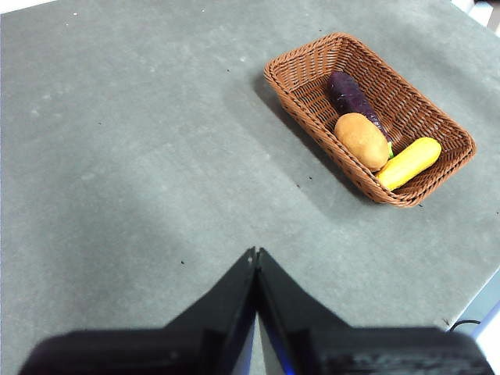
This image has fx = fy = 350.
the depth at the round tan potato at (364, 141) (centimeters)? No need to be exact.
49cm
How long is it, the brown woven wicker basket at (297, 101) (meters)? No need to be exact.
0.29m
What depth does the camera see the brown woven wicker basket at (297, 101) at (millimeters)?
502mm
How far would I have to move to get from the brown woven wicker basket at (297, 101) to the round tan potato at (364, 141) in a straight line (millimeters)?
109mm
